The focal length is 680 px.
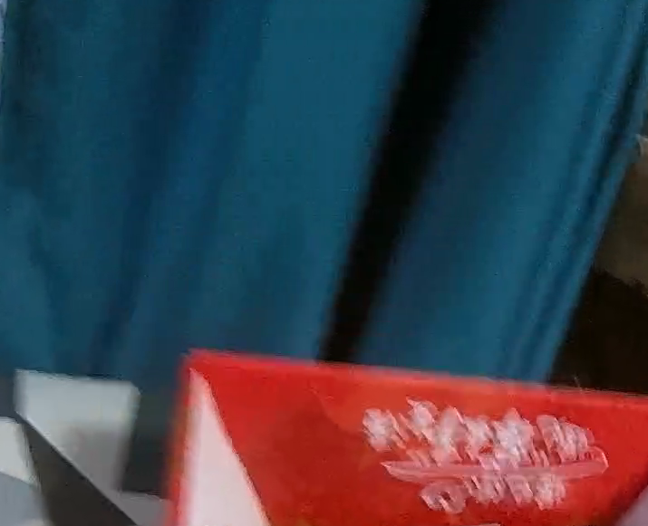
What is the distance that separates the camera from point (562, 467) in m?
0.363

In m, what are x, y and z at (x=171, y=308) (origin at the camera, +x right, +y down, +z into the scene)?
(-0.105, 0.029, 0.461)

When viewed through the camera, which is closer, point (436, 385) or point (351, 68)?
point (436, 385)

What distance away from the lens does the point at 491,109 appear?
1.390 ft

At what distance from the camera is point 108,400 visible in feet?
1.553

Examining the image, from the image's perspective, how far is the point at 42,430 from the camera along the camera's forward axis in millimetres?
431

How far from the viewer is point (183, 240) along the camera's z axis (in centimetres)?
43.1

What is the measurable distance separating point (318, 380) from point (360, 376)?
0.068ft

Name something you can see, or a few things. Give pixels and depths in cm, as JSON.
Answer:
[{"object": "teal curtain", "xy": [354, 71], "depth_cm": 38.0}, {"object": "red box", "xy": [482, 459], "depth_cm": 35.4}]

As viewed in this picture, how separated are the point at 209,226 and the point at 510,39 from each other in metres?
0.222

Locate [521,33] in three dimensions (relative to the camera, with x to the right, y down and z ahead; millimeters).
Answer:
(120, -149, 398)

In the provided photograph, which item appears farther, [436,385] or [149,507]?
[149,507]

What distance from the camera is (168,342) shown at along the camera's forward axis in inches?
18.84

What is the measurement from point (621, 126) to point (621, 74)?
5.4cm

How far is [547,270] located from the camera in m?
0.533

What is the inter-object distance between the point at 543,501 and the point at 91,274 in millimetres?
330

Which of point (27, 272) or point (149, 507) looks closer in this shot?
point (149, 507)

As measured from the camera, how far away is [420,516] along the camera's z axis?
1.198ft
